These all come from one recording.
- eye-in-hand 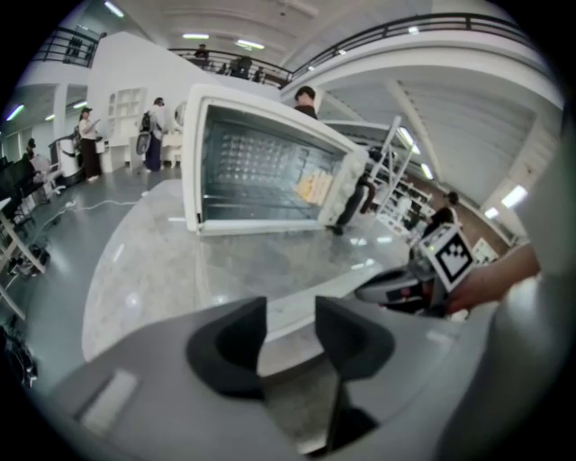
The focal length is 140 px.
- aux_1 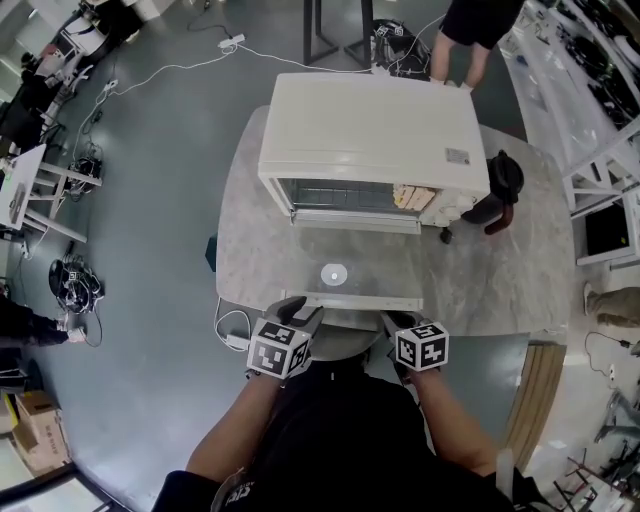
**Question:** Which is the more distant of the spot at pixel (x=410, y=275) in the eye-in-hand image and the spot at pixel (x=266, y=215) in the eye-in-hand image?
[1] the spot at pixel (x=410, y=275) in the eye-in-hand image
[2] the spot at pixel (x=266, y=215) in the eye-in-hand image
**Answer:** 2

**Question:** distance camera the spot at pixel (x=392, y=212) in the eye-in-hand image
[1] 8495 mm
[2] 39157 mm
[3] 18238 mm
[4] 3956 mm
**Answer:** 4

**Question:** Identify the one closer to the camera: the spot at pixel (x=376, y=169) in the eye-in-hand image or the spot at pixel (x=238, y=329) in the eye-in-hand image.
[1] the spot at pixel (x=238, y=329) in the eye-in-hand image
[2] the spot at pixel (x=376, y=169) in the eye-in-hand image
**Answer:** 1

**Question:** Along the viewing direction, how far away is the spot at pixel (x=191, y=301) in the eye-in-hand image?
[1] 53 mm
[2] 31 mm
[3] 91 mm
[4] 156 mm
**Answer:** 4

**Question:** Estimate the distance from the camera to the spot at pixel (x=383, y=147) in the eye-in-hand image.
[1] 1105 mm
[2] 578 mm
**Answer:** 1

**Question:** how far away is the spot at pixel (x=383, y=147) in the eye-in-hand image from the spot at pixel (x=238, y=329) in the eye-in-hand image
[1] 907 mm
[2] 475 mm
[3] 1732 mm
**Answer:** 3

